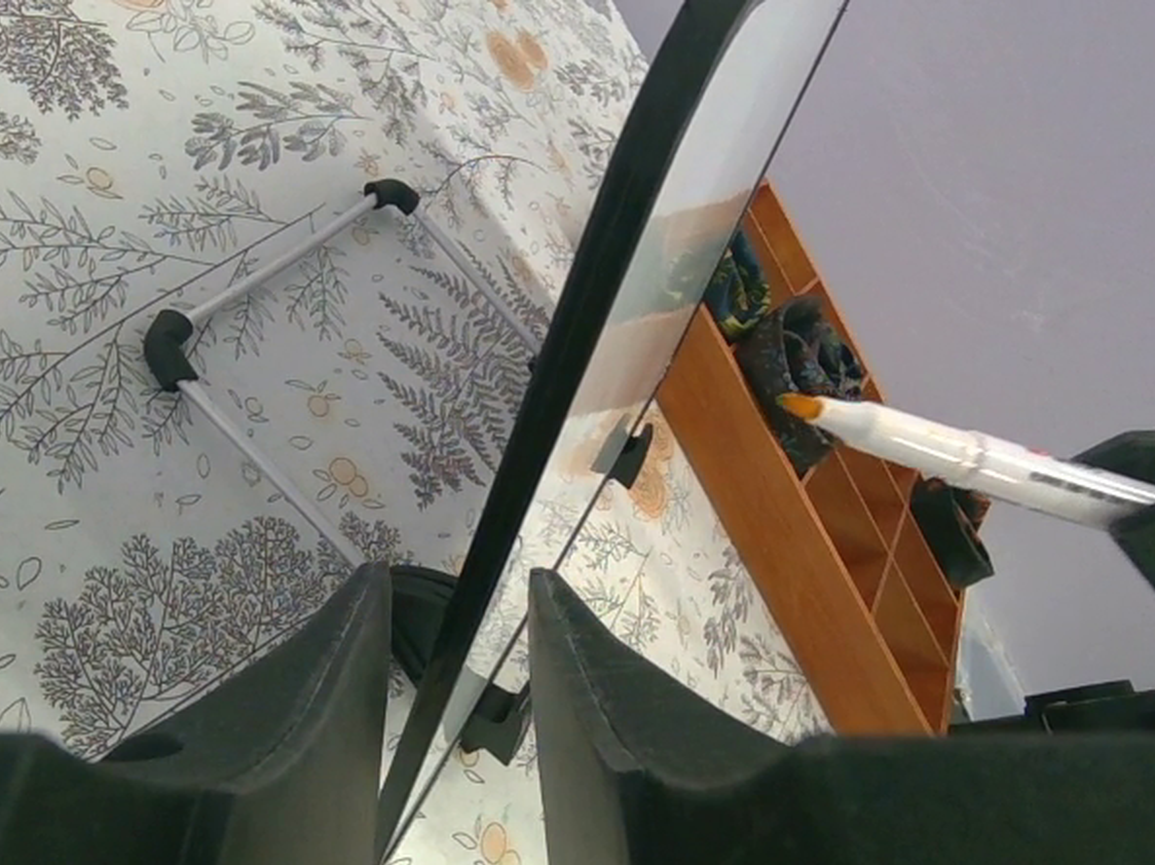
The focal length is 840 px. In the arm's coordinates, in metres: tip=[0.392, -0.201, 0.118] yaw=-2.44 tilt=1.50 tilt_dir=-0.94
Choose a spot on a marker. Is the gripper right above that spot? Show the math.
Marker: pixel (1070, 491)
Where the gripper would land: (180, 718)
Offset right in the image ≈ 0.063 m
Offset up in the image ≈ 0.008 m
Image right, in the arm's axes = (cos(yaw), sin(yaw)) = (cos(-2.44), sin(-2.44)) = (-0.764, -0.645)
Image up, in the arm's axes = (-sin(yaw), cos(yaw)) = (0.645, -0.764)
Move = offset right × image right + offset up × image up = 0.063 × (-0.764, -0.645) + 0.008 × (0.645, -0.764) = (-0.043, -0.047) m
Goal = tip + move = (0.392, -0.201) + (-0.043, -0.047) = (0.349, -0.248) m
Length of the move = √((-0.043)² + (-0.047)²) = 0.064 m
Lined up (within 0.02 m)? 0.064 ≥ 0.02, so no
